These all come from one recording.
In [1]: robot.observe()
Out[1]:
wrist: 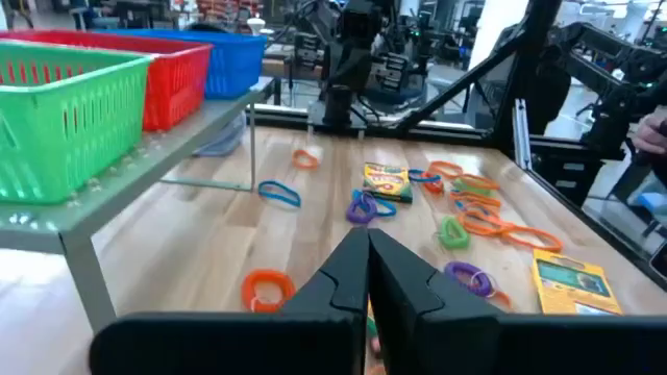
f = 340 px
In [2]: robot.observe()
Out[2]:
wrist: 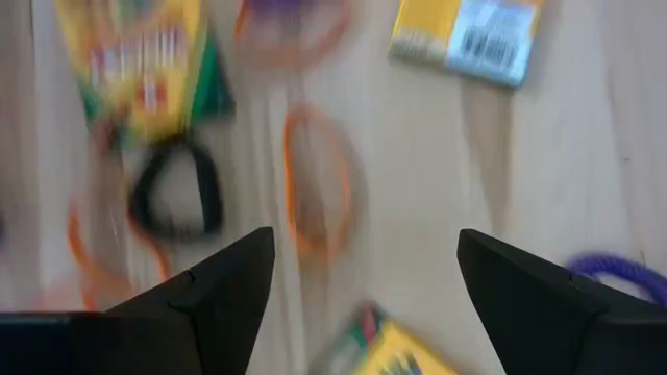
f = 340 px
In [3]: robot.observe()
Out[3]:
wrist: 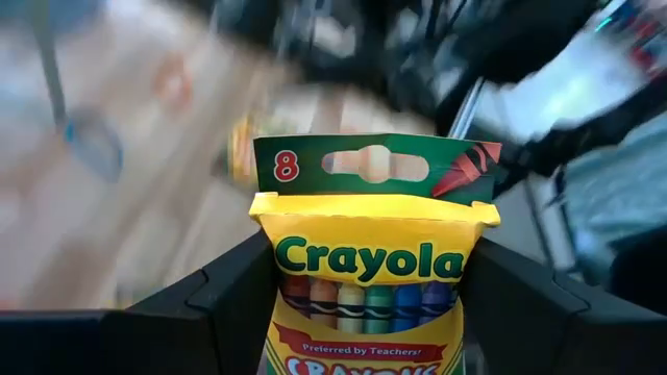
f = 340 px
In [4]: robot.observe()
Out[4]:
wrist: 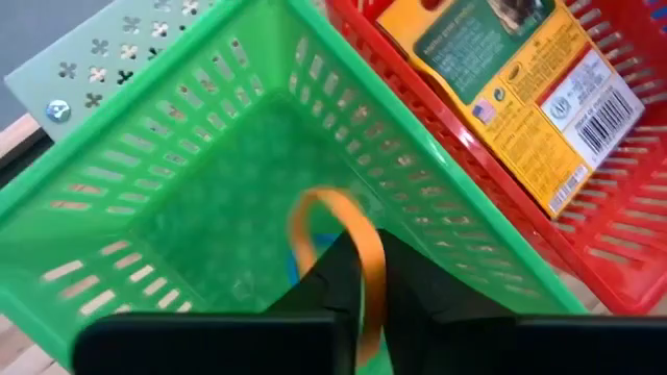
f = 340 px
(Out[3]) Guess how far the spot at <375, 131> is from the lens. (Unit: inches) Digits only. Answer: 22.2
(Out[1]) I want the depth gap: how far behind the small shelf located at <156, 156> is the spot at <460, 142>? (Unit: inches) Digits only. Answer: 20.6
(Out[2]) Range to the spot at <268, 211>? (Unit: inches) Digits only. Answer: 7.1
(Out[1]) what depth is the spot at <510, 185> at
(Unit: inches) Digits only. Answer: 23.1
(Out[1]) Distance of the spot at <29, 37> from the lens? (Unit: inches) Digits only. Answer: 11.2
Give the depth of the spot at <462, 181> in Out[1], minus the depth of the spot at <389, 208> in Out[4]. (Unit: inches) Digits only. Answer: 16.1
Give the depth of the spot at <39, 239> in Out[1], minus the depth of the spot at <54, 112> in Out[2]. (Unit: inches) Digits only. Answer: -0.9
